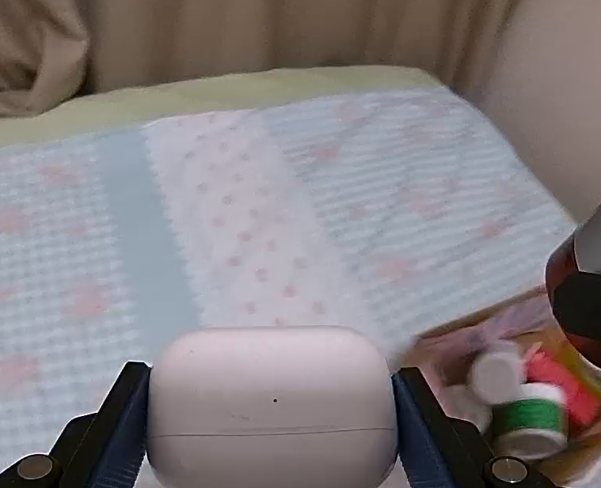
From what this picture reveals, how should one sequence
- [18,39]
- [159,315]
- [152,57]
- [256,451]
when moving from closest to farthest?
[256,451] < [159,315] < [18,39] < [152,57]

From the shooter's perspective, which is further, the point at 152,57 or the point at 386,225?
the point at 152,57

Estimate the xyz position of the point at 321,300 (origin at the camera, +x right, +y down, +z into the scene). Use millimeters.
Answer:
(24, 62, 538)

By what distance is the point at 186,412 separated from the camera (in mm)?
99

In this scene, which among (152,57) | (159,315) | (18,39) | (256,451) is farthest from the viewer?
(152,57)

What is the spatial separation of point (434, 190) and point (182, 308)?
38.9 cm

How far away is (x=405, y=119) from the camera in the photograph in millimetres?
763

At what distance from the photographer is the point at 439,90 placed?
85.1 cm

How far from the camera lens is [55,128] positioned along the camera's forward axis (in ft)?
2.029

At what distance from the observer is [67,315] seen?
463 millimetres

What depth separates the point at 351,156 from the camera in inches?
27.01

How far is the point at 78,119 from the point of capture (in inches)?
25.11

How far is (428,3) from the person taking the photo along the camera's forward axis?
0.874 meters

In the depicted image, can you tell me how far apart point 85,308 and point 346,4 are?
2.290 feet

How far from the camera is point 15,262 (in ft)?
1.591

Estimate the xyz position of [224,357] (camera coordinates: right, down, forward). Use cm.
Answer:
(-1.7, 2.5, 10.7)

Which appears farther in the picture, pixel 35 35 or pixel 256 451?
pixel 35 35

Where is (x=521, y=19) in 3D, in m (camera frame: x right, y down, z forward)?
(0.479, -0.485, 0.899)

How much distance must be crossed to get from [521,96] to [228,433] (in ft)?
3.416

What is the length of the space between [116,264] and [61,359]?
125mm

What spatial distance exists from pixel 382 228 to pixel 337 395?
0.523 meters

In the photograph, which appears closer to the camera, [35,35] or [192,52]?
[35,35]

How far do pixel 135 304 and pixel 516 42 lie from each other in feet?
3.031
